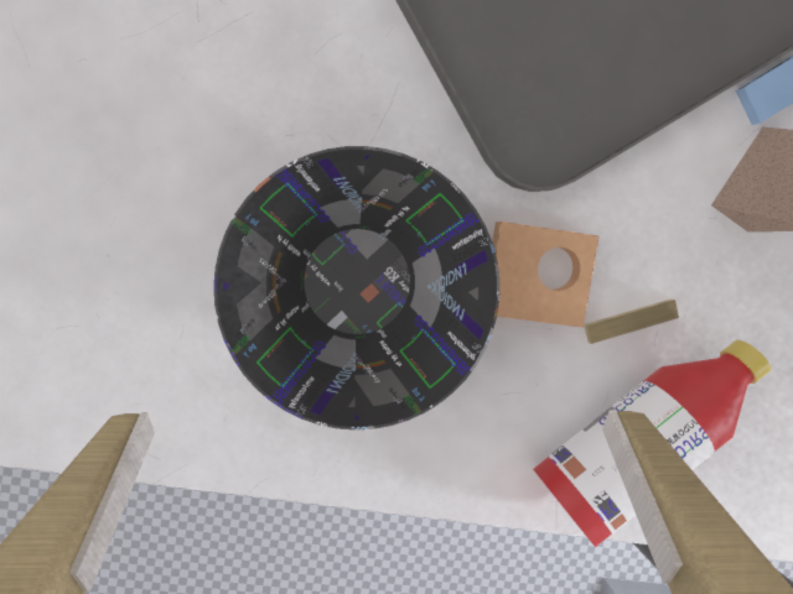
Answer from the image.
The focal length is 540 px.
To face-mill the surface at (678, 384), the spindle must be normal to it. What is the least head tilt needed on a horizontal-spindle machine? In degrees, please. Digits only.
28
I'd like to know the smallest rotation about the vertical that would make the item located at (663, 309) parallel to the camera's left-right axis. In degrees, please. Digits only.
15
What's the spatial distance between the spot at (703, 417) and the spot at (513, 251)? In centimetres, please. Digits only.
16.6
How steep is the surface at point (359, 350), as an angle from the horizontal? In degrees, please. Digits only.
55
